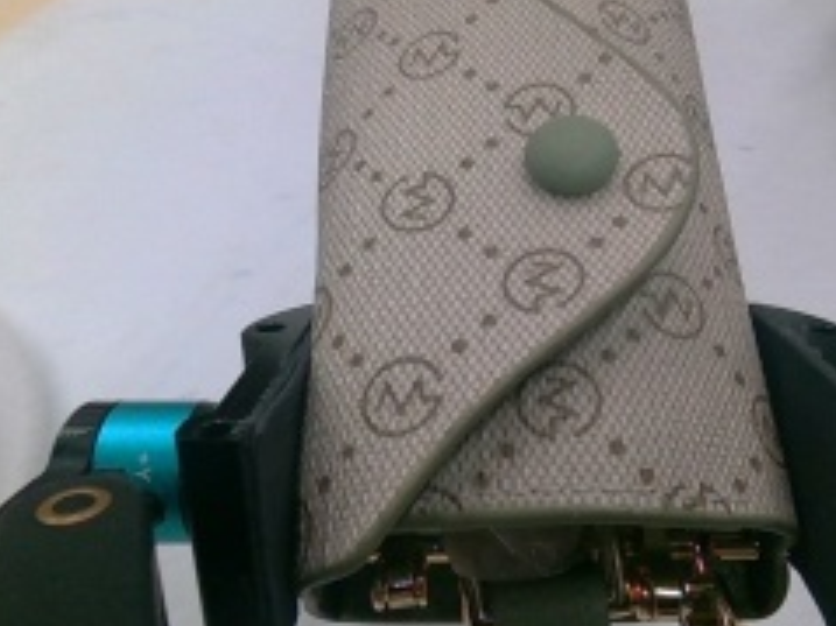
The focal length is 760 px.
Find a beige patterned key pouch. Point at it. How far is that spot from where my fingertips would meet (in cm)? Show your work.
Where the fingertips would meet: pixel (541, 396), depth ≈ 11.2 cm
Beige patterned key pouch: pixel (540, 414), depth ≈ 8.7 cm
Forward = object depth - fingertip depth = 8.7 - 11.2 = -2.5 cm
Right of the fingertips ≈ -0.3 cm
Down from the fingertips ≈ 0.1 cm
Distance = sqrt(forward^2 + right^2 + down^2) = sqrt((-2.5)^2 + (-0.3)^2 + 0.1^2) = 2.5 cm
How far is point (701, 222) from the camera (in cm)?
10.0
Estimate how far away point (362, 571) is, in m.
0.090
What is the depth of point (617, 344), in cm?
9.0
